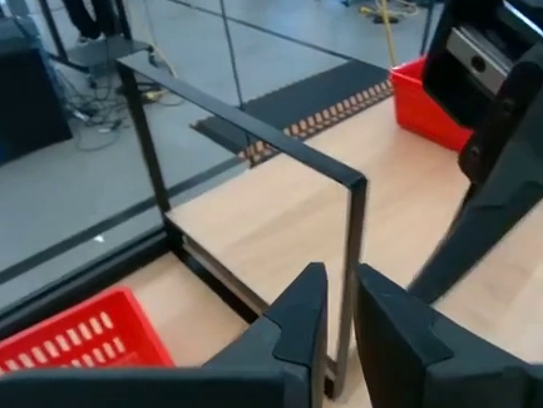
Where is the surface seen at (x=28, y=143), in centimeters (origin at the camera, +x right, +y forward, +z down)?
(-133.6, 234.1, -33.2)

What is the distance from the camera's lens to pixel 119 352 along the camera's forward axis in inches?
11.85

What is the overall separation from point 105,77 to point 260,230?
3219 millimetres

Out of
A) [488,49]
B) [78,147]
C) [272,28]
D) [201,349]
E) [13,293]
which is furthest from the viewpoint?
[272,28]

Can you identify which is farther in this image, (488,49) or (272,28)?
(272,28)

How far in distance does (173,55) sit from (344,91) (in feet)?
5.11

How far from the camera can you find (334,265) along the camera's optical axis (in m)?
0.31

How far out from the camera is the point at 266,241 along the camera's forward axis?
13.29 inches

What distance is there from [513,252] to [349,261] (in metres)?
0.27

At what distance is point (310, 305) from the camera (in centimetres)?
7.6

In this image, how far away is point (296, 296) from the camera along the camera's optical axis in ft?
0.27

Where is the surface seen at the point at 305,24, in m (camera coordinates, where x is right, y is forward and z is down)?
(0.345, 4.061, -1.801)

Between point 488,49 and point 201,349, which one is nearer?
point 488,49

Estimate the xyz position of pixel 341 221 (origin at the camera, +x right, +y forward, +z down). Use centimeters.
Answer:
(6.2, 35.2, 1.5)

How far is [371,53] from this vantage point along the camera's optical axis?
3366 millimetres

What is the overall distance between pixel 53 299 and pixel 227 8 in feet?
15.72

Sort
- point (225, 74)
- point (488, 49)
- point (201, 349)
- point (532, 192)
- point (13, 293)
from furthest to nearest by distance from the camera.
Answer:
point (225, 74)
point (13, 293)
point (201, 349)
point (488, 49)
point (532, 192)

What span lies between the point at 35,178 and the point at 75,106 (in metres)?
0.75

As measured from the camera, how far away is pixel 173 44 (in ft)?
12.21

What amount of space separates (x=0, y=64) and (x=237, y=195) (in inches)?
88.49

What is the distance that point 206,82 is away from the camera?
3.07 m

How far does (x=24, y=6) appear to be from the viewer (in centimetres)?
240.6

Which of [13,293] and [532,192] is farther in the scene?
[13,293]
